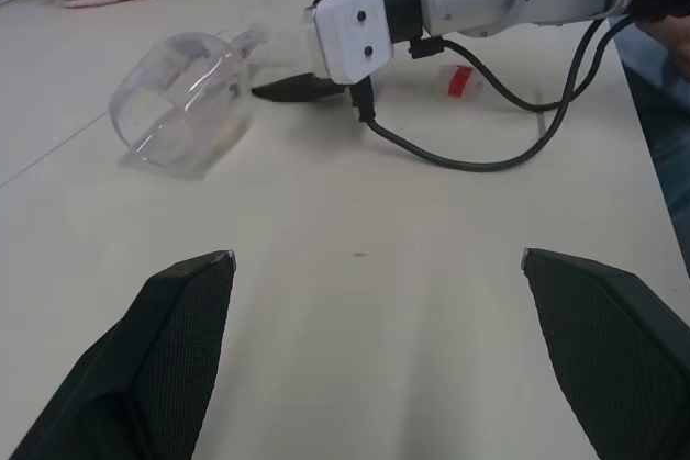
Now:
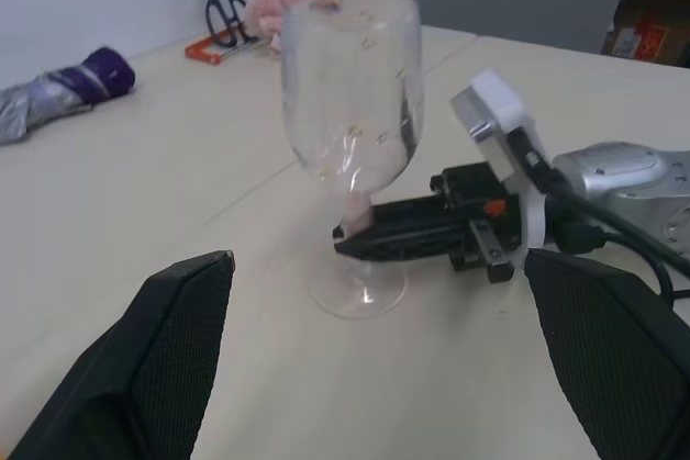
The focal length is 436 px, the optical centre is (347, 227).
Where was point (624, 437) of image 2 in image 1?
on the gripper
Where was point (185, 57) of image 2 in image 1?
out of view
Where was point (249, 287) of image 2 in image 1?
[30, 290]
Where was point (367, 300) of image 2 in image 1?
hidden
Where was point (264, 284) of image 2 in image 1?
[52, 282]
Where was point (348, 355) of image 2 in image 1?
hidden
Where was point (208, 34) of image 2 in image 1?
out of view
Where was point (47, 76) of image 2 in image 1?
out of view
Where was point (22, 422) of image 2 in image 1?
out of view
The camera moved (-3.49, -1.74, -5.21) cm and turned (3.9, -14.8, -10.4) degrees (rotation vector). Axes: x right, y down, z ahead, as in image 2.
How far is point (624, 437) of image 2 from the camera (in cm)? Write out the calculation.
Same point in image 1: it moves with the camera, so can't triangulate
Depth ~ 7.0 cm
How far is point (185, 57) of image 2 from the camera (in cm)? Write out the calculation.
Same point in image 1: out of view, so can't triangulate
Depth ~ 62.3 cm
